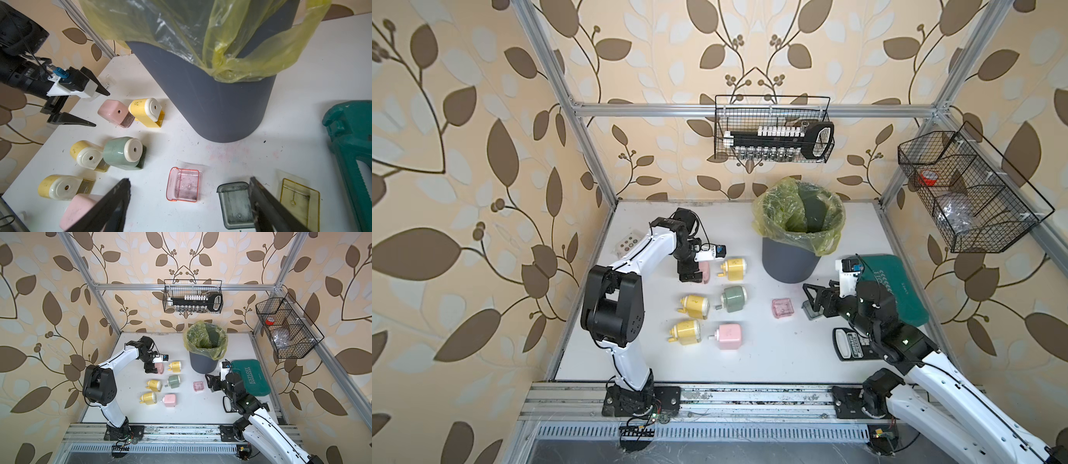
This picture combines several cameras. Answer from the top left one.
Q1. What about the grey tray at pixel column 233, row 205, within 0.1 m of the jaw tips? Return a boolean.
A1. False

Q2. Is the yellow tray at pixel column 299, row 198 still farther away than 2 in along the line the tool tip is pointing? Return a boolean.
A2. True

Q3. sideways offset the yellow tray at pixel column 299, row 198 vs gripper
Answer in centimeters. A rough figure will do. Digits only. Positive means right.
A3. 17

